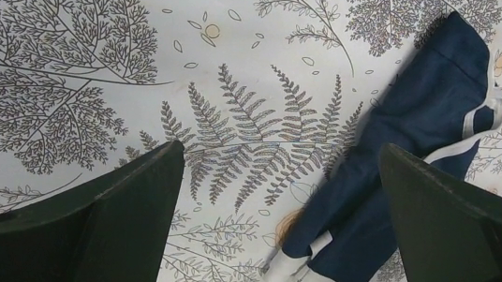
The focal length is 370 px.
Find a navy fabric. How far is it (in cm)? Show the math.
Location: (419, 117)
Edges: (319, 273), (481, 39)
Apparent size = sqrt((481 - 319)**2 + (273 - 39)**2) = 285 px
True size ~ 19.6 cm
Distance = focal length * true size / apparent size = 370 * 19.6 / 285 = 25.4 cm
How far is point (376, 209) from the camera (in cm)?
25.6
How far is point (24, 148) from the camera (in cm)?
18.4
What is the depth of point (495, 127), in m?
0.28
